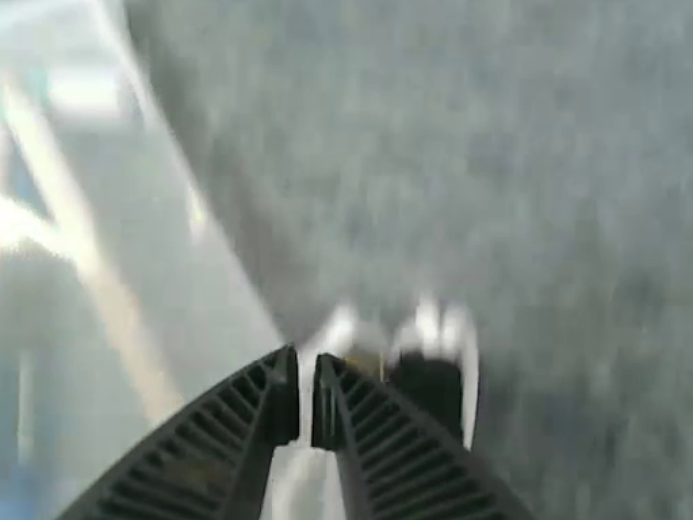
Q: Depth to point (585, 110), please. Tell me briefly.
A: Point (585, 110) lies at roughly 217 mm from the camera.
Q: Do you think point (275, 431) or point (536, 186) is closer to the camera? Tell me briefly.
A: Of point (275, 431) and point (536, 186), the lower depth value goes to point (275, 431).
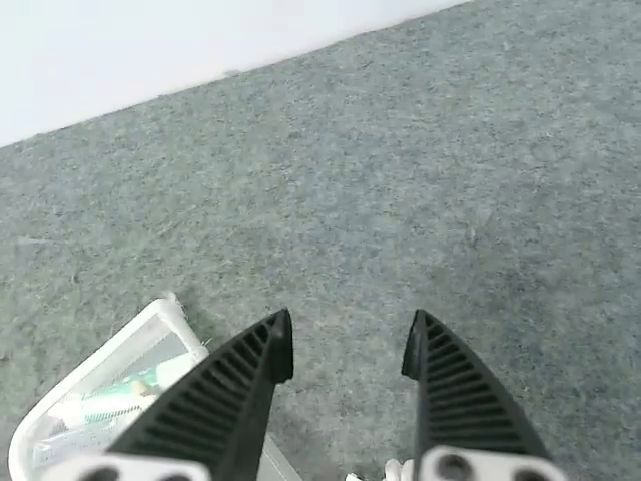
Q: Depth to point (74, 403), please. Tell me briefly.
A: Point (74, 403) lies at roughly 284 mm from the camera.
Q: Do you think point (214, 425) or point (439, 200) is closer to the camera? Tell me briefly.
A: Of point (214, 425) and point (439, 200), the lower depth value goes to point (214, 425).
